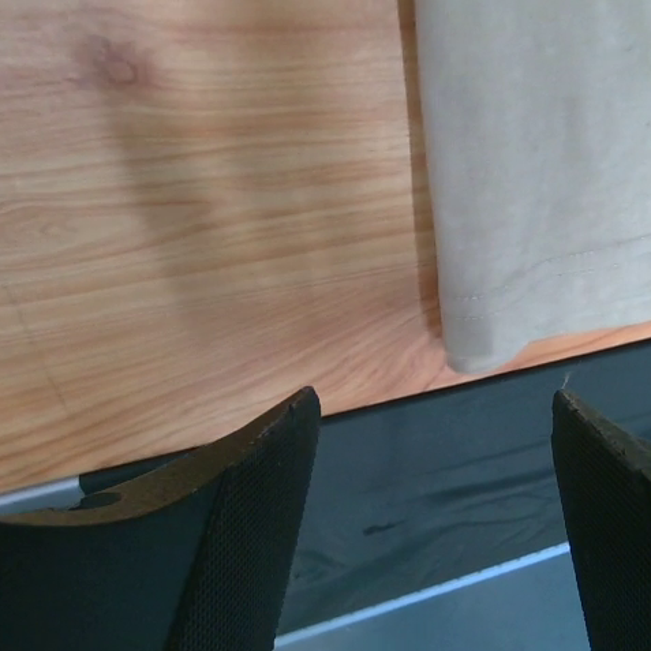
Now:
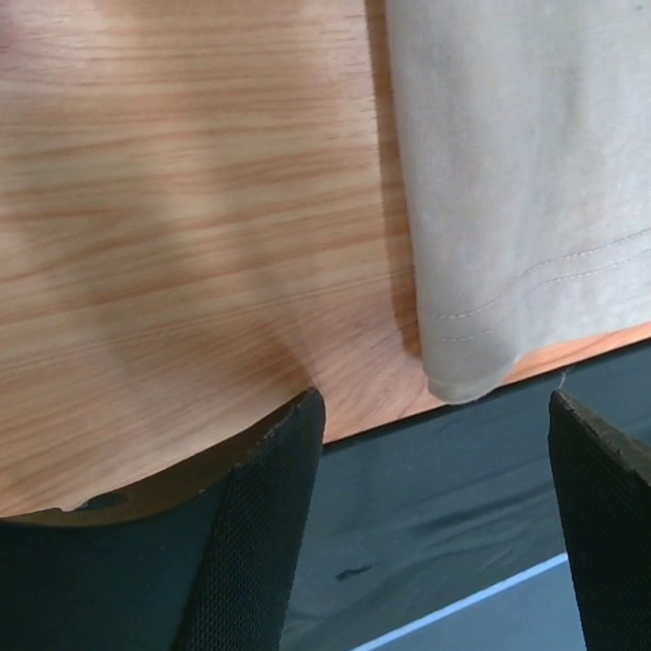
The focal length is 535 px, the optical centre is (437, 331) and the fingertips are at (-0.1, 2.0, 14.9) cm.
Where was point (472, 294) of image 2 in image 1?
[483, 280]
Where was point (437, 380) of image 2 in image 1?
[454, 354]
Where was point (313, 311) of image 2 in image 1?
[353, 290]
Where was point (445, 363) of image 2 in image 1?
[459, 339]
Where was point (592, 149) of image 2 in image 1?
[591, 164]
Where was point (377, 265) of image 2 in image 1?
[406, 255]
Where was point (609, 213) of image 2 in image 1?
[608, 219]
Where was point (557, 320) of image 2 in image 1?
[562, 310]
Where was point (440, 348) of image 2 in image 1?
[455, 326]
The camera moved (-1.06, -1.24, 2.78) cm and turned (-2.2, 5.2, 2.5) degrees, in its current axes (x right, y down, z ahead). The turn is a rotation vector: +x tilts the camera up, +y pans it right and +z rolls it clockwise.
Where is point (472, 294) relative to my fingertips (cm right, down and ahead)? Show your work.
In image 1: (483, 280)
Lens distortion: small
With the camera's turn undone = (483, 280) rotated by (2.2, -5.2, -2.5) degrees = (432, 258)
Shift in x = 432 - 472 = -40 px
Pixels from centre = 432 - 437 = -5 px
Depth = (focal length · move right - pixels from centre · move ahead) / shift = (535 · (-1.06) - (-5) · 2.78) / (-40) = (-567.1 - (-13.9)) / (-40) = -553.2 / (-40) = 13.8 cm
Right of the camera = (x - centre x) · depth / focal length = (472 - 437) · 13.8 / 535 = 0.9 cm
Down from the camera = (y - centre y) · depth / focal length = (294 - 331) · 13.8 / 535 = -1.0 cm
Offset = (right, down, depth) - fingertips = (0.9, -1.0, 13.8) - (-0.1, 2.0, 14.9) = (1.0, -3.0, -1.1) cm
If I closed now, would that point be between the fingertips? no
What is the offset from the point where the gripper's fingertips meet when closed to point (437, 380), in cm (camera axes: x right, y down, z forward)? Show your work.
In image 1: (454, 354)
Lens distortion: small
With the camera's turn undone = (454, 354) rotated by (2.2, -5.2, -2.5) degrees = (406, 334)
Shift in y = 334 - 380 = -46 px
Pixels from centre = 334 - 331 = 3 px
Depth = (focal length · move down - pixels from centre · move ahead) / shift = (535 · (-1.24) - 3 · 2.78) / (-46) = (-663.4 - 8.34) / (-46) = -671.74 / (-46) = 14.6 cm
Right of the camera = (x - centre x) · depth / focal length = (437 - 437) · 14.6 / 535 = 0.0 cm
Down from the camera = (y - centre y) · depth / focal length = (380 - 331) · 14.6 / 535 = 1.3 cm
Offset = (right, down, depth) - fingertips = (0.0, 1.3, 14.6) - (-0.1, 2.0, 14.9) = (0.1, -0.7, -0.3) cm
If I closed now, would that point be between the fingertips? yes
